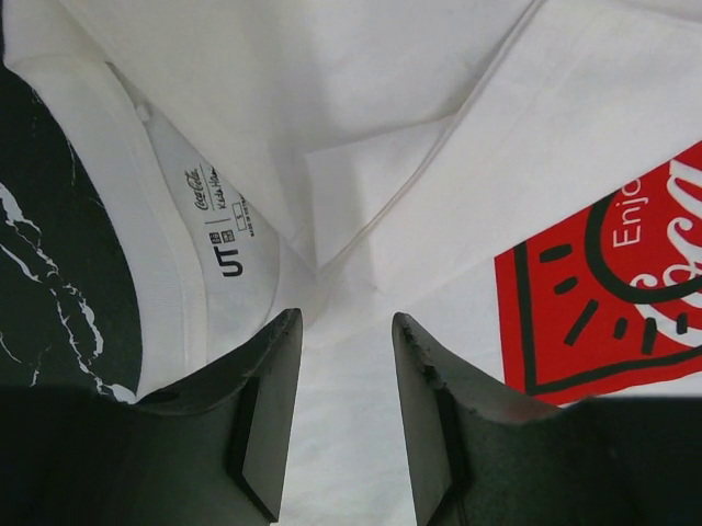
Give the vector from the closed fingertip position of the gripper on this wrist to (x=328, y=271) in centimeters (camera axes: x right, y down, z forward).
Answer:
(-0.9, -1.7, 4.2)

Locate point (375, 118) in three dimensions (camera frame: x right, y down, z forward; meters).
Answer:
(0.009, -0.060, 0.173)

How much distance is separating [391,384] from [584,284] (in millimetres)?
105

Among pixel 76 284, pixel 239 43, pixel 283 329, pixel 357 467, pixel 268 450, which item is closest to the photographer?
pixel 268 450

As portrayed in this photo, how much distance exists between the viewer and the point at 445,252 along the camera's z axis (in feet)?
0.633

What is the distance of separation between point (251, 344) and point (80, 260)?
0.119m

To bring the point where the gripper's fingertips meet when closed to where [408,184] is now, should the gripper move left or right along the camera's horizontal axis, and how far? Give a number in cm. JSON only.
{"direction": "right", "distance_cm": 2.5}

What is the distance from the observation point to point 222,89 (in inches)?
6.48

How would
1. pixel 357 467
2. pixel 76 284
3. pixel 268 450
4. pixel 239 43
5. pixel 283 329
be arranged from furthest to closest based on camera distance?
pixel 357 467, pixel 76 284, pixel 239 43, pixel 283 329, pixel 268 450

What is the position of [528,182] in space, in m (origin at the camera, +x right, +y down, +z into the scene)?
(0.077, -0.037, 0.186)

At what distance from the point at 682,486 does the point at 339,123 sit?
163 millimetres

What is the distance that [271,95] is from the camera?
0.548ft

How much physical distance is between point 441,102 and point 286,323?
113 millimetres

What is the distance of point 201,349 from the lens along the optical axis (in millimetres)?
195

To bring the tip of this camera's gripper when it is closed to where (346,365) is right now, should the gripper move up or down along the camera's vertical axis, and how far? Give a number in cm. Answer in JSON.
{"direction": "down", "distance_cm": 2.8}

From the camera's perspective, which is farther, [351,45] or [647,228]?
[647,228]

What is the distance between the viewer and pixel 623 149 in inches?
7.26

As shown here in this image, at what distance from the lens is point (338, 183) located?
17.9cm

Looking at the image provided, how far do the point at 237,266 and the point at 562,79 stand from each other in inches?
6.21

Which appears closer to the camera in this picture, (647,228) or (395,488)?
(647,228)

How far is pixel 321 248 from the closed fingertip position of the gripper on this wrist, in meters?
0.048

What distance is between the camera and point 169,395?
73 millimetres

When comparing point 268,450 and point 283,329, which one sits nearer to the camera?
point 268,450

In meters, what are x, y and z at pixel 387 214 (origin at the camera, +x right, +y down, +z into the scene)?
(0.015, -0.023, 0.184)

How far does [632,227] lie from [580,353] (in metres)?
0.067

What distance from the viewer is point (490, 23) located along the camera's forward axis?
6.58 inches

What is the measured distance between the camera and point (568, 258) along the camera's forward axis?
7.87 inches
